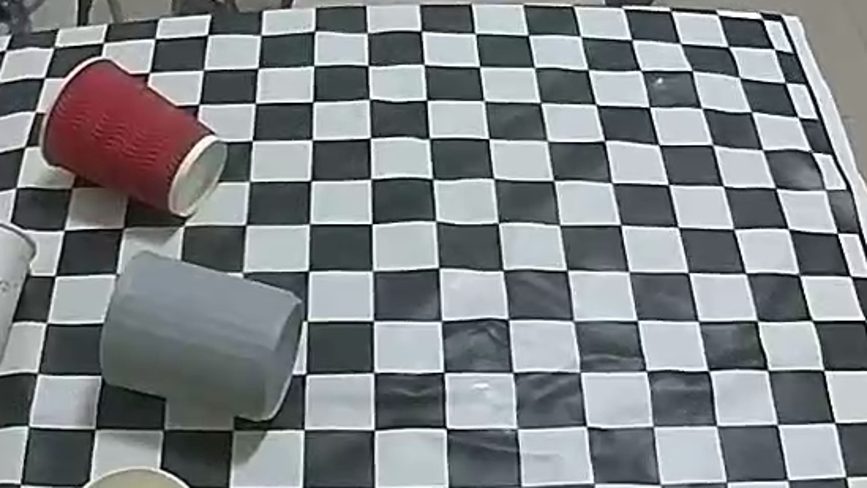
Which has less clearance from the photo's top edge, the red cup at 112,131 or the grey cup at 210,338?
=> the red cup
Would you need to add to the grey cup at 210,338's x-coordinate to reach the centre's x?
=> yes
